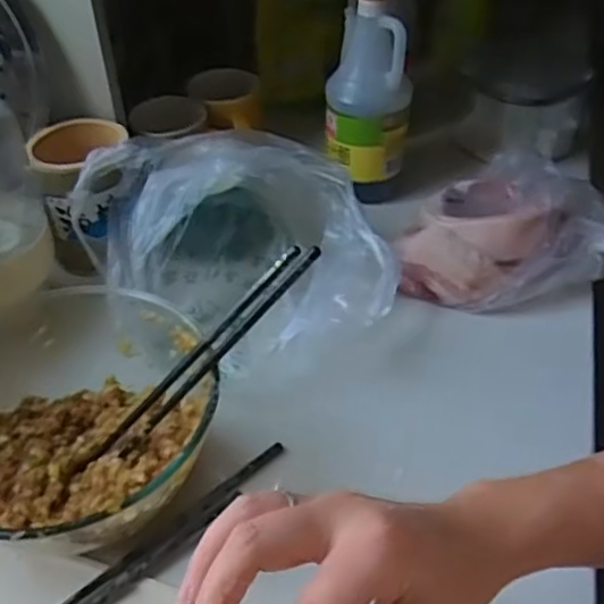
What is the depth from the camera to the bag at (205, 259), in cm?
62.3
